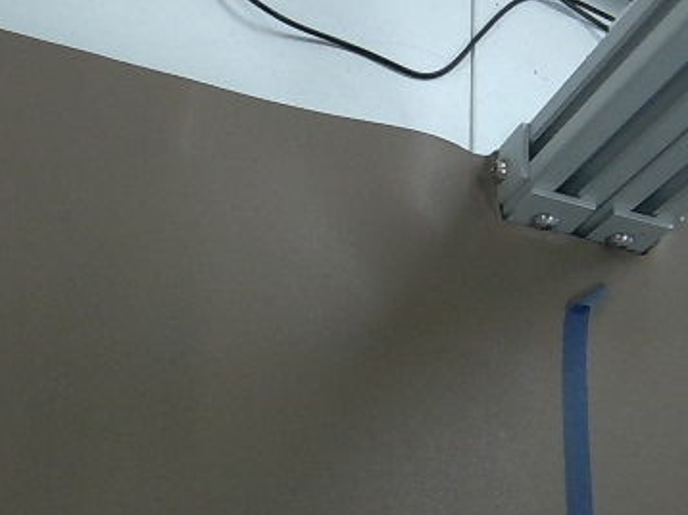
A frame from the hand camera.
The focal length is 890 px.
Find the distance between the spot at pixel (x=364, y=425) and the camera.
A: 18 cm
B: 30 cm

B

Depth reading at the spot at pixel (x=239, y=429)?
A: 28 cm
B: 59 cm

A

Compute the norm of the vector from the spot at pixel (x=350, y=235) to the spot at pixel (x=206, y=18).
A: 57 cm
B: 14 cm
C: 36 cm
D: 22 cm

D

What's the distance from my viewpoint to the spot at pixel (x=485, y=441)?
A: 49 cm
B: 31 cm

B

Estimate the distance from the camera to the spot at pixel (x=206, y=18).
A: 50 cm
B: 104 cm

A

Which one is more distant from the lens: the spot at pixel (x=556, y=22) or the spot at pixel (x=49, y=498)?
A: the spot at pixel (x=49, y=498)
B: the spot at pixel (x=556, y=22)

B

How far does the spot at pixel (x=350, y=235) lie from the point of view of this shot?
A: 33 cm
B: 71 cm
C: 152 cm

A

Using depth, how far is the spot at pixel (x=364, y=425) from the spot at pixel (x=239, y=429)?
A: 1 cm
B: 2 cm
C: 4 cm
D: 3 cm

C

